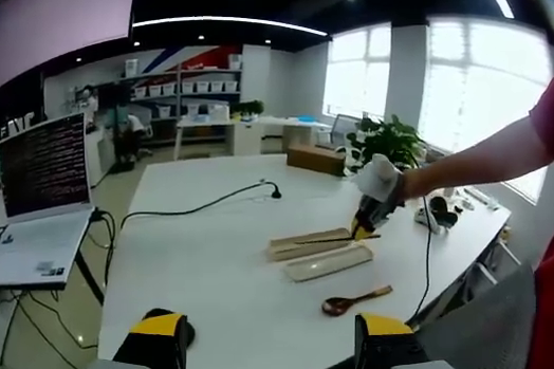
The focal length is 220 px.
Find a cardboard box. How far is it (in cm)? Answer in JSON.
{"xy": [321, 160], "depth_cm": 110.5}
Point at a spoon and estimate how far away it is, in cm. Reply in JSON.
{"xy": [335, 307], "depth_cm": 38.6}
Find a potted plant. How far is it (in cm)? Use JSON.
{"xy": [394, 139], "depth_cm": 99.1}
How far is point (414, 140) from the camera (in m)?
0.97
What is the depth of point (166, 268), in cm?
45.4
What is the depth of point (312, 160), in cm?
112.8
